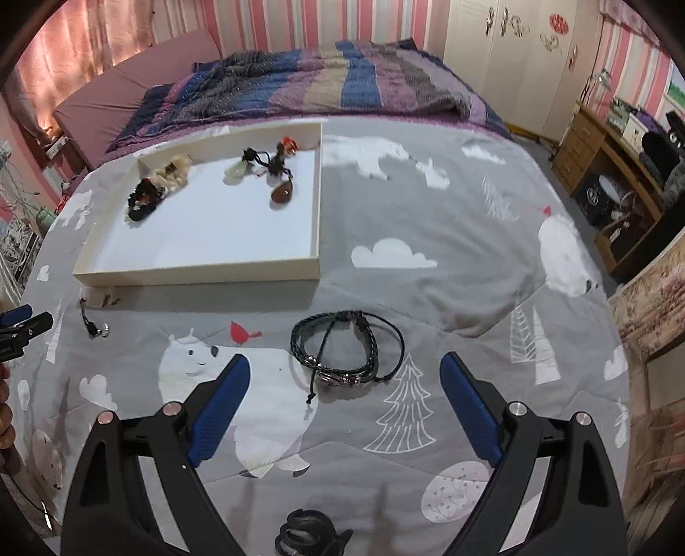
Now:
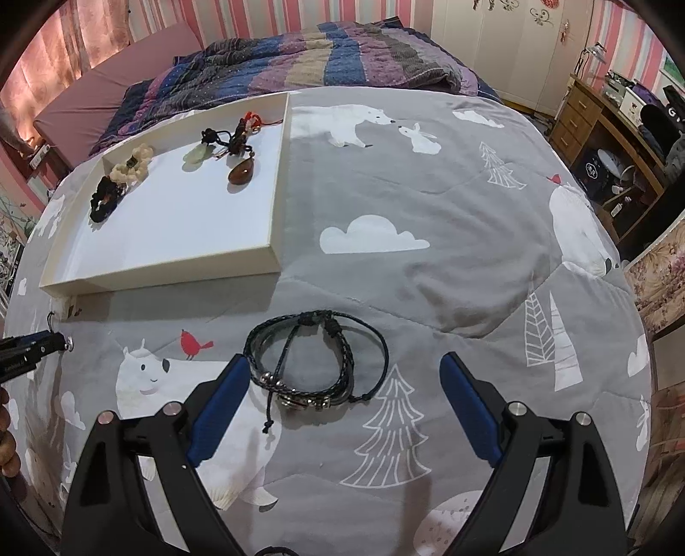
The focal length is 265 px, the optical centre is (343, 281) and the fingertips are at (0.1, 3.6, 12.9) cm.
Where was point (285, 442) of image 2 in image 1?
[321, 414]
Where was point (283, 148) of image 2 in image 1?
[319, 174]
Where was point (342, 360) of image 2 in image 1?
[369, 348]
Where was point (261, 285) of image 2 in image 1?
[303, 289]
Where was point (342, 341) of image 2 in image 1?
[370, 333]
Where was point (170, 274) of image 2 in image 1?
[217, 275]
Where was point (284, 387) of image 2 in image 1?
[325, 367]
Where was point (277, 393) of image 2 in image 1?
[320, 371]
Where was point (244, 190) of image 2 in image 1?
[286, 209]
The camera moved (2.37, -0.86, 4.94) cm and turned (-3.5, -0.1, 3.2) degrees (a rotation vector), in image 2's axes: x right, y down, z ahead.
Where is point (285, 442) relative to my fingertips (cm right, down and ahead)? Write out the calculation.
In image 1: (321, 414)
Lens distortion: too large to triangulate
Depth by eye ≈ 13.5 cm
Right of the camera ≈ -3.5 cm
Down from the camera ≈ 9.8 cm
Offset = (right, down, depth) - fingertips = (-3.5, 9.8, 13.5) - (0.1, 3.6, 12.9) = (-3.6, 6.2, 0.6) cm
Is that point where the fingertips would close? no
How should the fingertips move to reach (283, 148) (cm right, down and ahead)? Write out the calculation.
In image 1: (319, 174)
Lens distortion: too large to triangulate
Depth by eye ≈ 21.4 cm
Right of the camera ≈ -5.4 cm
Down from the camera ≈ -12.0 cm
Offset = (right, down, depth) - fingertips = (-5.4, -12.0, 21.4) - (0.1, 3.6, 12.9) = (-5.5, -15.6, 8.5) cm
Is that point where the fingertips would close? no
